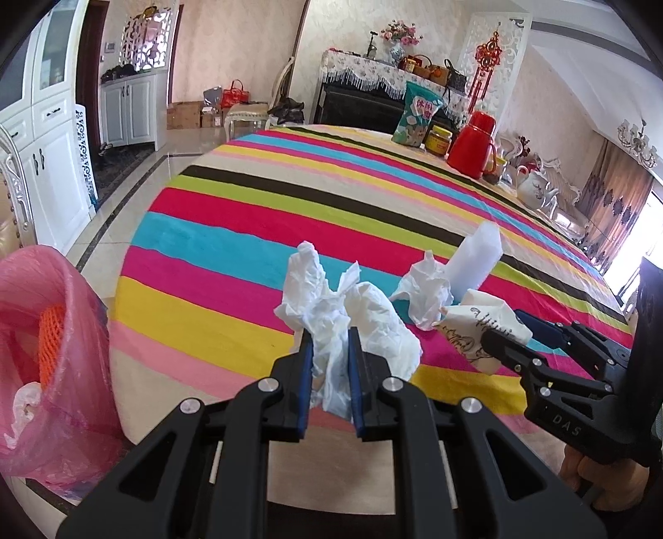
Weighing the jar at [439, 140] against the crumpled white tissue at [332, 307] for camera distance, the nearer is the crumpled white tissue.
From the snack bag at [419, 115] to the striped tablecloth at [257, 208] it is 71 cm.
The jar at [439, 140] lies at a distance from the crumpled white tissue at [332, 307] of about 89 cm.
Seen from the camera, of the snack bag at [419, 115] and the striped tablecloth at [257, 208] the further one is the snack bag.
The actual distance between the red thermos at [474, 145] and the white teapot at [534, 188] is close to 29 cm.
Checking the white foam block at [478, 258] against the white teapot at [534, 188], the farther from the camera turns out to be the white teapot.
Along the camera's viewing axis, the surface at [526, 148] is 263 cm out.
The distance from the white foam block at [478, 258] to the surface at [526, 148] is 402 cm.
